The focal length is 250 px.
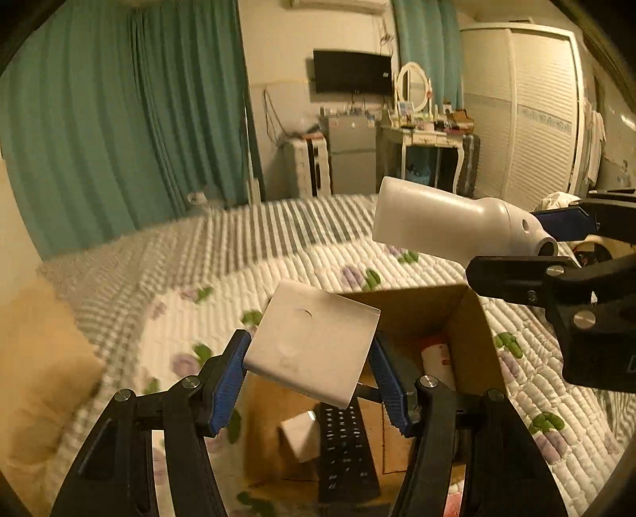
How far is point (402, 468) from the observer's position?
0.623ft

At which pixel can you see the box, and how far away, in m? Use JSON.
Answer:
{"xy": [456, 318], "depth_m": 0.245}

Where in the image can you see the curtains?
(119, 119)

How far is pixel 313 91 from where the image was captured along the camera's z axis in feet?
5.572

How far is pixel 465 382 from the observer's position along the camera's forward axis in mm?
210

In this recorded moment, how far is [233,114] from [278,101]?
1.366ft

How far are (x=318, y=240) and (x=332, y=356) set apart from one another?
1.232 ft

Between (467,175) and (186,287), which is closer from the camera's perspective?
(186,287)

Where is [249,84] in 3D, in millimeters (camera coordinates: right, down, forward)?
(-498, -1594, 1579)

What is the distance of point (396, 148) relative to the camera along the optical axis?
1860 mm

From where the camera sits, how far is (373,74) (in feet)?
5.284

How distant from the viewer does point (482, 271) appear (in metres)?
0.085

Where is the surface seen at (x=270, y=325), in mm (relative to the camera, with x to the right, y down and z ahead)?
(-16, 22, 102)

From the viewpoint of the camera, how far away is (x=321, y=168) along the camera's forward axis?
1.760m

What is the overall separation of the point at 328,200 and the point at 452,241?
50.5cm

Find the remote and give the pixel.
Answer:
[343,453]

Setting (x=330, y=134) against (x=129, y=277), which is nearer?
(x=129, y=277)

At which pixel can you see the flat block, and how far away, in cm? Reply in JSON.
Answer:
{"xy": [313, 350], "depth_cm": 9.7}

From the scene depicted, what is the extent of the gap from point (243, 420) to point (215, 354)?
101mm

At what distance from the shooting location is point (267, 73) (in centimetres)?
154.7

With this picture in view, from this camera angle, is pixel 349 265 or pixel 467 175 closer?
pixel 349 265
